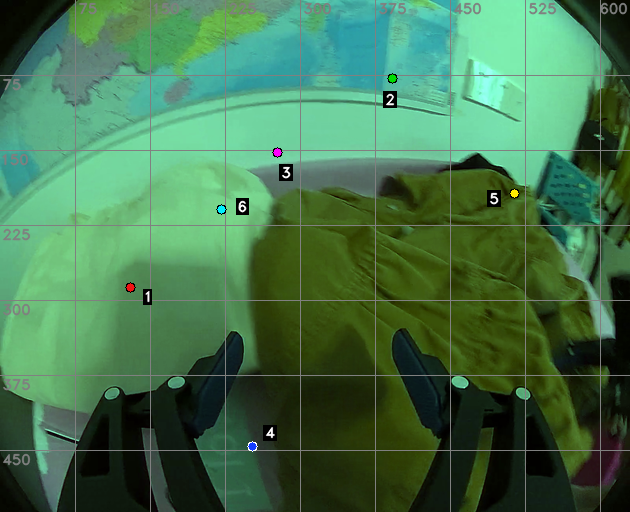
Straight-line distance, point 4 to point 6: 7 inches.
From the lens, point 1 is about 5 inches away.
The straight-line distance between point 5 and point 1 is 18 inches.
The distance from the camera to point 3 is 12 inches.
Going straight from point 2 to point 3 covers 8 inches.
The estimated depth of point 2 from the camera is 10 inches.
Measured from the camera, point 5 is 11 inches away.
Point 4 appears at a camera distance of 5 inches.
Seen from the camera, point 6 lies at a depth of 7 inches.
